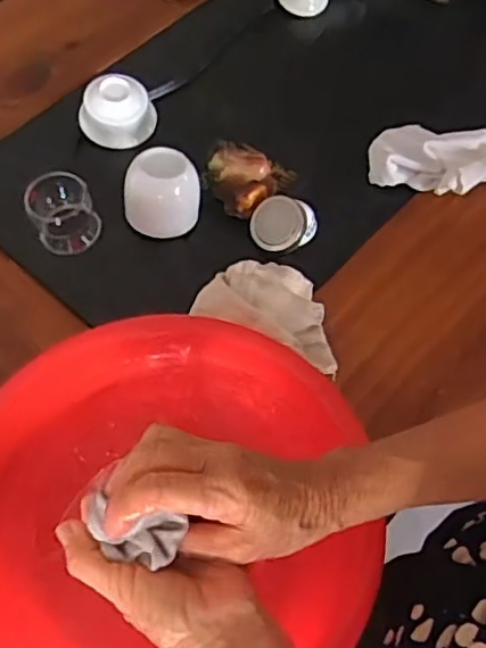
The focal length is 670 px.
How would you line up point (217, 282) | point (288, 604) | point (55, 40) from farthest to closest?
point (55, 40)
point (217, 282)
point (288, 604)

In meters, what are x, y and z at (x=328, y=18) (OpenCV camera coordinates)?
(0.112, -0.400, 0.889)

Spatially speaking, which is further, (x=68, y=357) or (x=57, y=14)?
(x=57, y=14)

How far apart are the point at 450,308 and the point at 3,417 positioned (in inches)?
16.50

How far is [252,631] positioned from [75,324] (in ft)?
1.239

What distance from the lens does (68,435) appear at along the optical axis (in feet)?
1.717

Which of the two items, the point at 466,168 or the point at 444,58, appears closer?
the point at 466,168

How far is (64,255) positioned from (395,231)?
342mm

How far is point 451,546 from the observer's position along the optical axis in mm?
431

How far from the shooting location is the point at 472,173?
2.261 ft

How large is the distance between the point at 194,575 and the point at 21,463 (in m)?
0.203

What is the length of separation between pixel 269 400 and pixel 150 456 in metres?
0.194

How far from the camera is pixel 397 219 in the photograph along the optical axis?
2.312 ft

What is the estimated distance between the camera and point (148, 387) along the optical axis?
1.819 feet

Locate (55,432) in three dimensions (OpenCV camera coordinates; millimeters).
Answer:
(-145, 84, 519)

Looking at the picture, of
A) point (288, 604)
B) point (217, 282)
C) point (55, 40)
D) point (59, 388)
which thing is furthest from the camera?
point (55, 40)

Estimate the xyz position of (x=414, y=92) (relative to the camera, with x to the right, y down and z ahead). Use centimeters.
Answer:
(23.5, -31.5, 91.8)

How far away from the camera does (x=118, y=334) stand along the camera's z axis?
1.764 ft

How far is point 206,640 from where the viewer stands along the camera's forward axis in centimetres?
33.5

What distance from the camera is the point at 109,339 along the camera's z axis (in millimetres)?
536

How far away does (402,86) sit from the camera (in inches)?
36.18

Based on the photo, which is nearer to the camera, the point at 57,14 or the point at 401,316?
the point at 401,316

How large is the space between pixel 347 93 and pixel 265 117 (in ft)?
0.399
